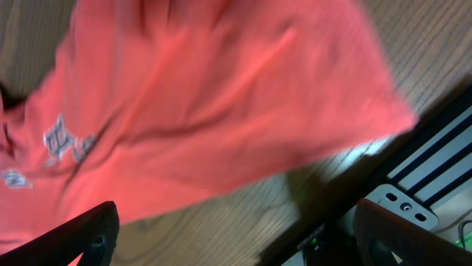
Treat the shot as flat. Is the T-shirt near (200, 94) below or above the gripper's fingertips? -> Above
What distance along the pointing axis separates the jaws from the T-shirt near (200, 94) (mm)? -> Roughly 165mm
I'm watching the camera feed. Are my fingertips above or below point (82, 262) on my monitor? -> Above
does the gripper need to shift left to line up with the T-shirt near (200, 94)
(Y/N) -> Y
